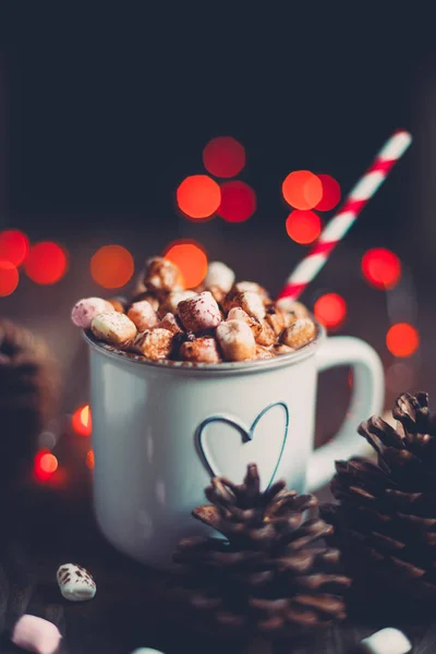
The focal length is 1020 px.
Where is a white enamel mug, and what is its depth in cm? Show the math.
Pixel: (212, 433)
Edges: (94, 476), (382, 372)
Span in the image = sqrt((382 - 94)**2 + (476 - 372)**2) = 306 px
Real span ~ 10.8 cm
Depth = focal length * real span / span in the image = 1020 * 10.8 / 306 = 36.0 cm
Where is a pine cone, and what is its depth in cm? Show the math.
Pixel: (262, 560)
Edges: (207, 488), (323, 626)
Span in the image = sqrt((323 - 207)**2 + (626 - 488)**2) = 180 px
Real span ~ 5.8 cm
Depth = focal length * real span / span in the image = 1020 * 5.8 / 180 = 32.9 cm
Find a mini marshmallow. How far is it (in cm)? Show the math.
Pixel: (113, 328)
Edges: (92, 323), (135, 334)
Span in the image = sqrt((135 - 92)**2 + (334 - 323)**2) = 44 px
Real span ~ 1.6 cm
Depth = focal length * real span / span in the image = 1020 * 1.6 / 44 = 37.1 cm
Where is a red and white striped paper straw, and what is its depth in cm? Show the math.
Pixel: (346, 216)
Edges: (282, 305), (407, 133)
Span in the image = sqrt((407 - 282)**2 + (305 - 133)**2) = 213 px
Real span ~ 8.6 cm
Depth = focal length * real span / span in the image = 1020 * 8.6 / 213 = 41.2 cm
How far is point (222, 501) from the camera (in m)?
0.34
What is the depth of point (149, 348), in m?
0.35
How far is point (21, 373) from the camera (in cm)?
44.2
